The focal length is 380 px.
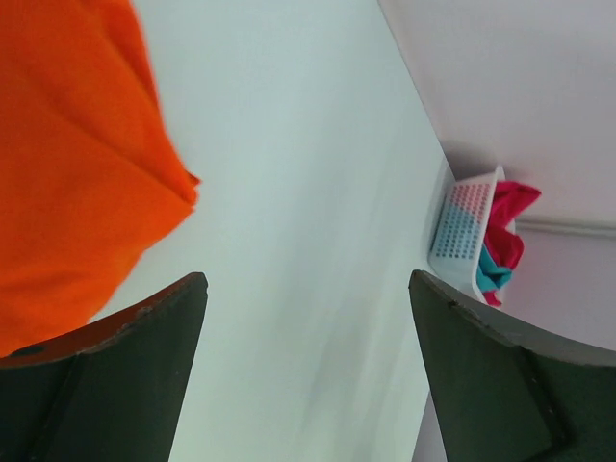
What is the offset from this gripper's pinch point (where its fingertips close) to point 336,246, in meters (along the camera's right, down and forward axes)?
(0.035, -0.001, 0.345)

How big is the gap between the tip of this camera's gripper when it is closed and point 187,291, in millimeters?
46

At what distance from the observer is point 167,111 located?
28.2 cm

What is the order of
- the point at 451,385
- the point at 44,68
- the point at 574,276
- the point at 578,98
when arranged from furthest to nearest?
the point at 574,276 → the point at 578,98 → the point at 44,68 → the point at 451,385

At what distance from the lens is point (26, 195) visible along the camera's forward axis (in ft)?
0.709

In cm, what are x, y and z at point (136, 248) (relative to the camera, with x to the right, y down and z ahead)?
(-12.4, 1.0, 26.5)

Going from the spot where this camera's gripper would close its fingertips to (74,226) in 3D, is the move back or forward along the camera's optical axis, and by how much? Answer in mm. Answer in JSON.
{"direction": "forward", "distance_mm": 85}

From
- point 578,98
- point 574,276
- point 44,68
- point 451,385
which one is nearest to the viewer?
point 451,385

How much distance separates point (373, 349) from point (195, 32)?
0.524 metres

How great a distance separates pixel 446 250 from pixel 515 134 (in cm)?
25.1

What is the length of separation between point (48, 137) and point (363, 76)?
384mm

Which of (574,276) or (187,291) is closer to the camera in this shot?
(187,291)

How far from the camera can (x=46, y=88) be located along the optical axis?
21.6 cm

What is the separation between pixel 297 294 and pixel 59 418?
1.252ft

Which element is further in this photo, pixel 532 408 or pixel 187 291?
pixel 187 291

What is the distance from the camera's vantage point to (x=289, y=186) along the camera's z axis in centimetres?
40.4

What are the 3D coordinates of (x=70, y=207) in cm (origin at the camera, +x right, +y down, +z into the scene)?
(-15.0, -1.7, 23.2)

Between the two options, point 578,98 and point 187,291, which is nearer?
point 187,291

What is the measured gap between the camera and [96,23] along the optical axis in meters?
0.228

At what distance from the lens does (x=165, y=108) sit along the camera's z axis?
0.918 ft

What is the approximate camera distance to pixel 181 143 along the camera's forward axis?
29.4cm

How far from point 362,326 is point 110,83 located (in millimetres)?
470

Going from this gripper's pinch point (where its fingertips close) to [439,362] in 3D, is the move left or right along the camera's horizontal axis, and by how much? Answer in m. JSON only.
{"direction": "right", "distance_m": 0.042}

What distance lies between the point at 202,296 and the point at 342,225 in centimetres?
36.7

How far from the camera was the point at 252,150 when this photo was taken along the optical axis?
0.355 meters

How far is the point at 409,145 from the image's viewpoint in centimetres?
63.8

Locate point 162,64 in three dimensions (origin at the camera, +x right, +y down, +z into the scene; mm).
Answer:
(-109, -125, 274)
